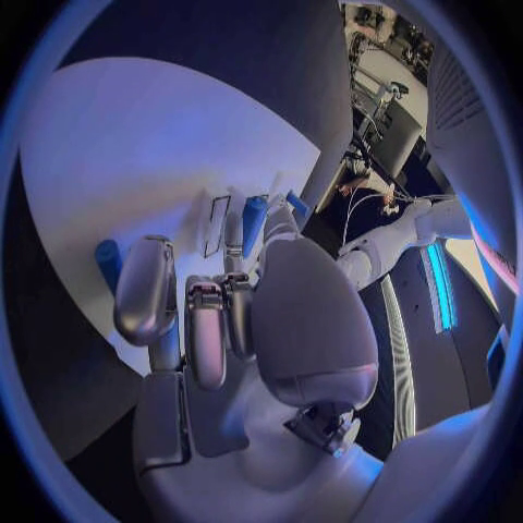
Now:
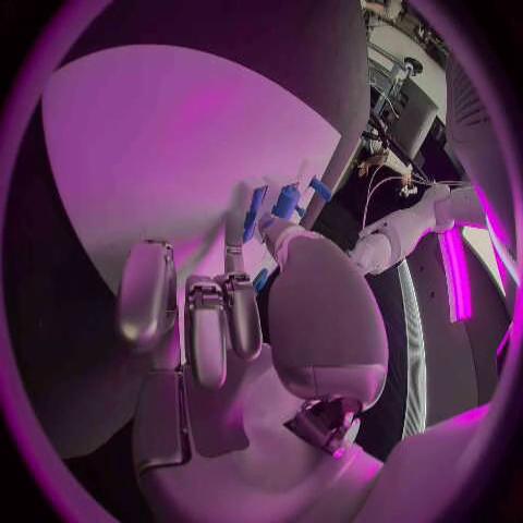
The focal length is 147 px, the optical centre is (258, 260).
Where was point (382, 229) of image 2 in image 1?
[363, 246]
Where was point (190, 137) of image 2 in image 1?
[141, 141]
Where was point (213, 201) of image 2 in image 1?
[169, 209]
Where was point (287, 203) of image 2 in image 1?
[253, 215]
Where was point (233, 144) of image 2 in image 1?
[190, 149]
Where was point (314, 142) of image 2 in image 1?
[289, 155]
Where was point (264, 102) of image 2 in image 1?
[226, 107]
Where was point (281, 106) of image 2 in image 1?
[247, 112]
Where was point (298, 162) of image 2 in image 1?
[270, 175]
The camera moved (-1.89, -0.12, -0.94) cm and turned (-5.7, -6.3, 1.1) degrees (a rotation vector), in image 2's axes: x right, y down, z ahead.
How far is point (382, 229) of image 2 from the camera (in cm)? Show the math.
Same point in image 1: (363, 246)
Lens distortion: too large to triangulate
Estimated depth ≈ 32.7 cm
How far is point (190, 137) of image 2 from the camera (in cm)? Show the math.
Same point in image 1: (141, 141)
Lens distortion: too large to triangulate
Estimated depth ≈ 6.0 cm
